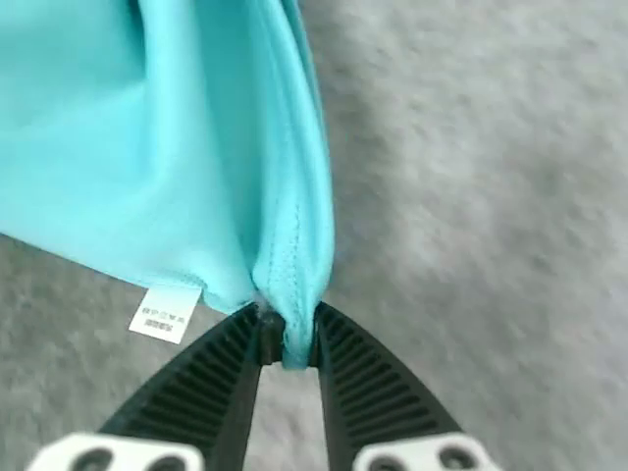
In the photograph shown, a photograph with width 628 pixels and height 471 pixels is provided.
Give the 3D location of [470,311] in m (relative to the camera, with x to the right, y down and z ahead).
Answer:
(0.055, 0.029, 0.167)

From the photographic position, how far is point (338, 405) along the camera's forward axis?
0.300ft

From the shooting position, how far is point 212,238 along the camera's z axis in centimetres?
14.1

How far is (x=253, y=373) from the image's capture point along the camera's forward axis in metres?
0.109

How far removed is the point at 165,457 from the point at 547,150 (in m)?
0.155

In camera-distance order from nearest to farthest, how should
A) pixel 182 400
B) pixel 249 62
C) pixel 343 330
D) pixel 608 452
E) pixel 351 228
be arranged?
1. pixel 182 400
2. pixel 343 330
3. pixel 249 62
4. pixel 351 228
5. pixel 608 452

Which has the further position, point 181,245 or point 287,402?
point 287,402

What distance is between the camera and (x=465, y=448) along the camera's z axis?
2.98 inches

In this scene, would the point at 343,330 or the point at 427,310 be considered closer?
the point at 343,330

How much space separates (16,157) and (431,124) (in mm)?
135

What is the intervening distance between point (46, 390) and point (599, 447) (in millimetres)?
214

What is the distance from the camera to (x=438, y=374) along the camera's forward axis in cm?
16.9

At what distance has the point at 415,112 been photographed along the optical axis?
15.5 cm

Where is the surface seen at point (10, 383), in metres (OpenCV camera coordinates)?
(-0.109, 0.051, 0.153)

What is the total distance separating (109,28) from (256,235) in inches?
3.04

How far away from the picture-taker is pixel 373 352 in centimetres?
10.6

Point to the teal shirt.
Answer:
(187, 148)

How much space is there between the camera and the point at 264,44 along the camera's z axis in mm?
134

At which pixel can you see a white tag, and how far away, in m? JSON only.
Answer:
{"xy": [165, 316], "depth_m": 0.155}
